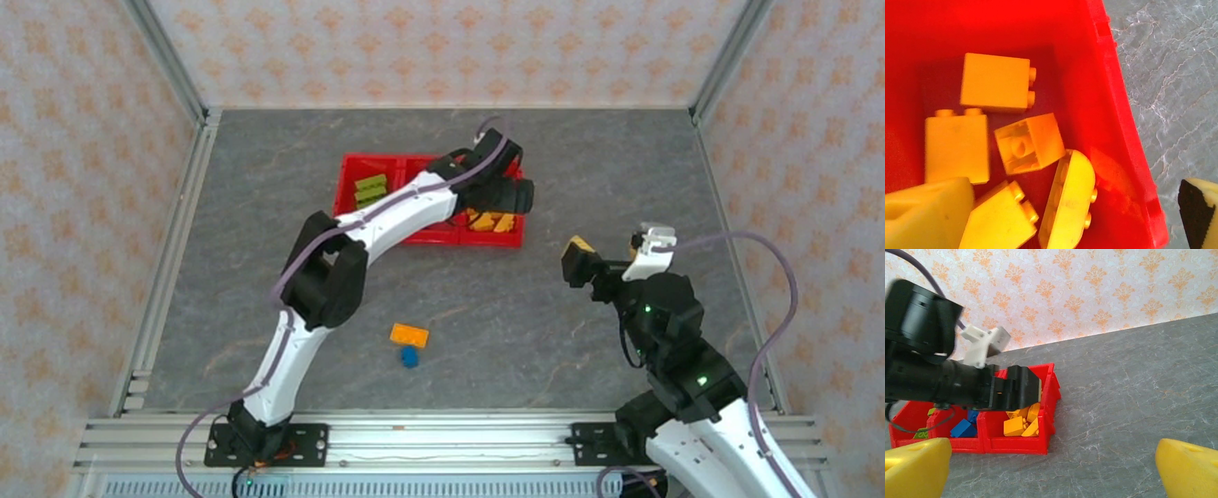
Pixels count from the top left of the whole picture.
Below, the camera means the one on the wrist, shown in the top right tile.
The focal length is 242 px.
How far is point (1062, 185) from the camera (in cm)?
14.6
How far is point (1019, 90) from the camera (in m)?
0.146
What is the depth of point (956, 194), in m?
0.088
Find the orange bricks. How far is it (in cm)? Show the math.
Pixel: (996, 82)
Opposite edges: (962, 79), (1028, 87)
Span in the image = √((1028 − 962)² + (87 − 79)²) = 66 px
True span ≈ 3.9 cm
Distance = focal length × true span / span in the image = 242 × 3.9 / 66 = 14.3 cm
